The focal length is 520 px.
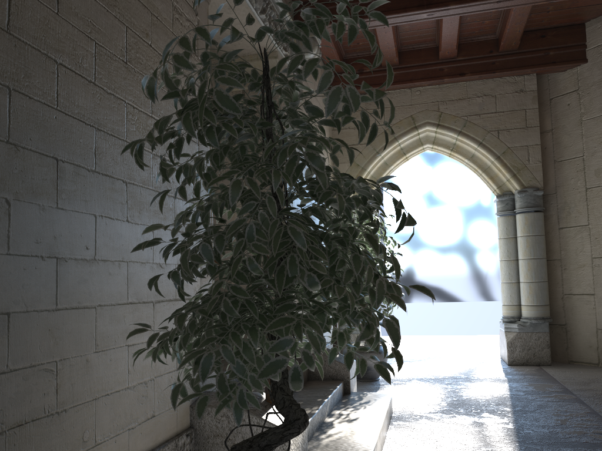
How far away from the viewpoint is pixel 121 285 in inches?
66.7

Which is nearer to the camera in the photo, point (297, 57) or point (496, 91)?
point (297, 57)

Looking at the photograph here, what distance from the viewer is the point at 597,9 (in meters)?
4.83

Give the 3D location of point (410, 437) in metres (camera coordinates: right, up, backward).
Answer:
(0.61, -1.04, -2.90)

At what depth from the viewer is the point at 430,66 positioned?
5.42 meters

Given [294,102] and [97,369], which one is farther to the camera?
[97,369]

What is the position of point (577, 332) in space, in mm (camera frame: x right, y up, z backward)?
(2722, -811, -5125)

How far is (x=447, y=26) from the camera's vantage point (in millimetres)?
4691

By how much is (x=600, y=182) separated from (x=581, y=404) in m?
2.40

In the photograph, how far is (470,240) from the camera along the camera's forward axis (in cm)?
714

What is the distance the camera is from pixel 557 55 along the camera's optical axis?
5.14 meters

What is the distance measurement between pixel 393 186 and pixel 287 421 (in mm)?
654

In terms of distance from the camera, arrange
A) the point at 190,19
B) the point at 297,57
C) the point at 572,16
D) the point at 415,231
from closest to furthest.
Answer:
1. the point at 297,57
2. the point at 190,19
3. the point at 572,16
4. the point at 415,231

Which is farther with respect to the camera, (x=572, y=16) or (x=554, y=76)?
(x=554, y=76)

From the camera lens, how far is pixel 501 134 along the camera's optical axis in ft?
17.5

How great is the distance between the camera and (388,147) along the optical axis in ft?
18.4

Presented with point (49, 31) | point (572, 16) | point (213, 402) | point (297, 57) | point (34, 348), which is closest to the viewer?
point (297, 57)

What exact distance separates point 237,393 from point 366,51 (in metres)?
5.13

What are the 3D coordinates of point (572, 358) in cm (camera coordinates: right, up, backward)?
(269, -108, -517)

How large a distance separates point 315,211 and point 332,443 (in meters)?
1.45

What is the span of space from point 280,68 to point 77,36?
2.36ft

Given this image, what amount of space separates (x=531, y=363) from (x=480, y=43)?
3264mm

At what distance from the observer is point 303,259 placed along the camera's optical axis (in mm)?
1147
